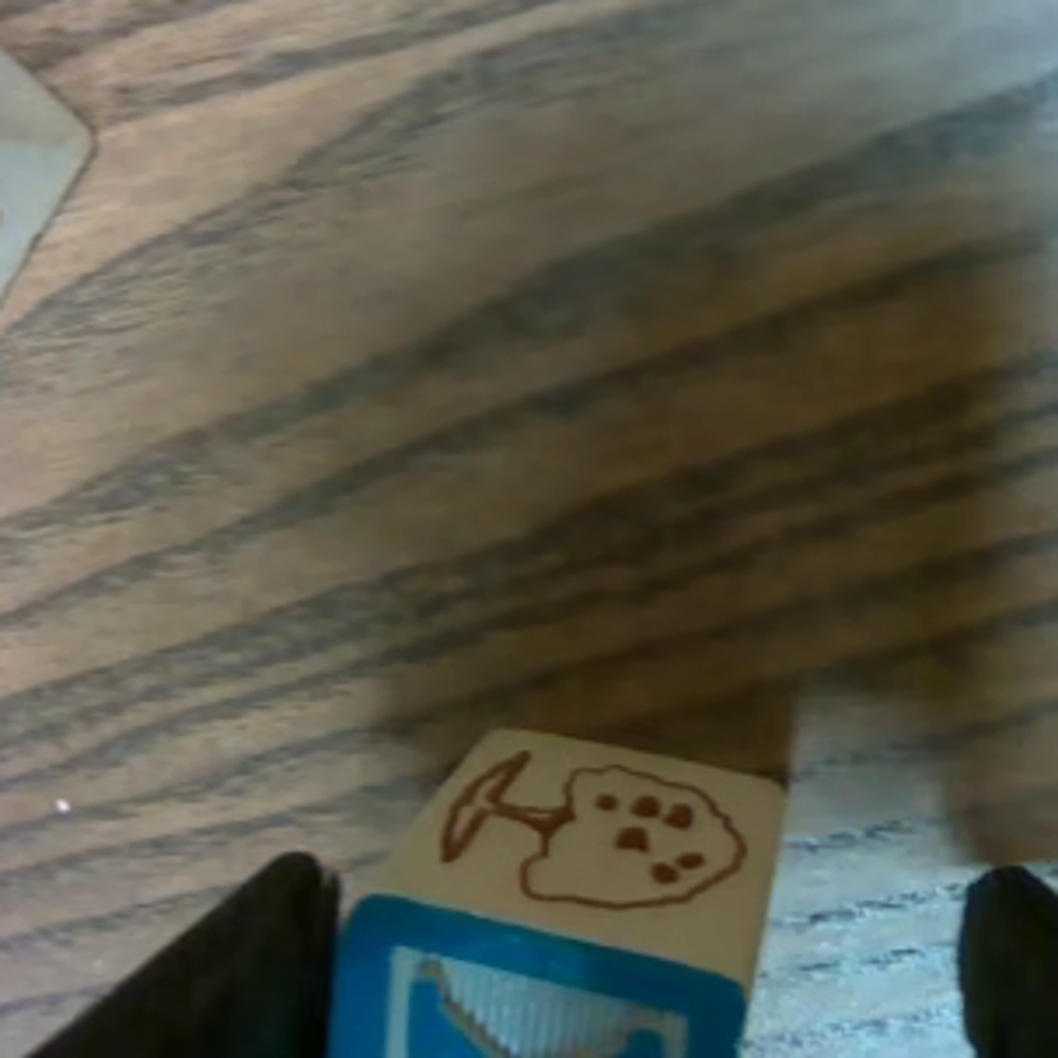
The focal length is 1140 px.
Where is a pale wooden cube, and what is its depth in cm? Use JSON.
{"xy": [553, 937], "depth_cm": 8.2}
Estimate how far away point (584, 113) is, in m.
0.10
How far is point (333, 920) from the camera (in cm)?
9.6
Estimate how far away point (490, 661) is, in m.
0.11
